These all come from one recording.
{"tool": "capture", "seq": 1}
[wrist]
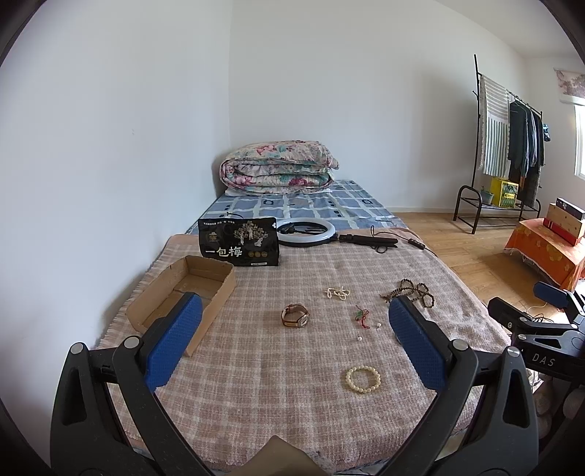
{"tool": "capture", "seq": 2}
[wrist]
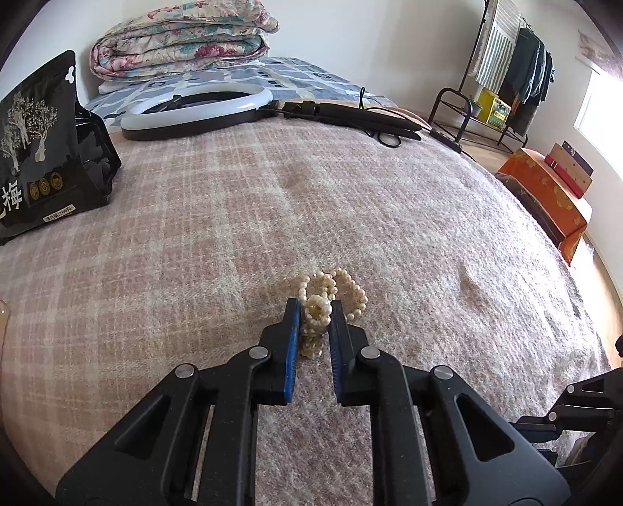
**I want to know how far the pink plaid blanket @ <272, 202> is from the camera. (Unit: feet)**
About 0.6 feet from the camera.

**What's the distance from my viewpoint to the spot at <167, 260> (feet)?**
Roughly 0.4 feet from the viewpoint.

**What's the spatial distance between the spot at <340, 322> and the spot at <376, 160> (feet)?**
approx 0.7 feet

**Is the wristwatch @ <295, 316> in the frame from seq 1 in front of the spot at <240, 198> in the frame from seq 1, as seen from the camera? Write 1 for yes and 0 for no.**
1

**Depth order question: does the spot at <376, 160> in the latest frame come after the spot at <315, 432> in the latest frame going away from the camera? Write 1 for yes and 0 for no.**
1

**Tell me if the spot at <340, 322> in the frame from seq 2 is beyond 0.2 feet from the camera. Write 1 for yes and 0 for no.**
1

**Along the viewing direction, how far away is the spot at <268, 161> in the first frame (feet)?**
Looks like 4.4 feet.

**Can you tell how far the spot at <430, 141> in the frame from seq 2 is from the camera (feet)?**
The depth is 1.1 feet.

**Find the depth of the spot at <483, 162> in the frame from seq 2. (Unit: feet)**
That's 4.4 feet.

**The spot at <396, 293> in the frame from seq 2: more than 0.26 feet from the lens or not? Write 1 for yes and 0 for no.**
1

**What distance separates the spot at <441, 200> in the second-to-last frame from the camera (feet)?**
Estimated at 6.5 feet.

